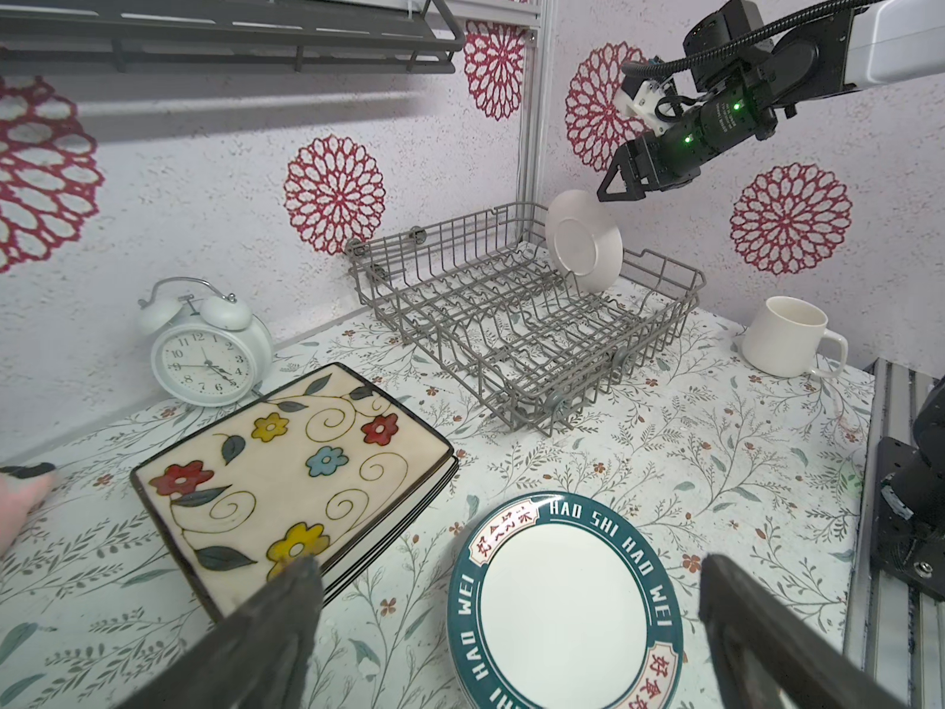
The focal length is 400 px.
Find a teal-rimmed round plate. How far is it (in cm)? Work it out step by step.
Location: (565, 607)
Endpoints: (447, 599), (677, 599)
Size in the image = 677 - 447 = 230 px
Actual size ~ 18.6 cm
Depth = focal length * actual size / size in the image = 400 * 18.6 / 230 = 32.3 cm
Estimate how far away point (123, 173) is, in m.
0.436
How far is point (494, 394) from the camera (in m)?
0.538
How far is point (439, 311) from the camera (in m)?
0.688
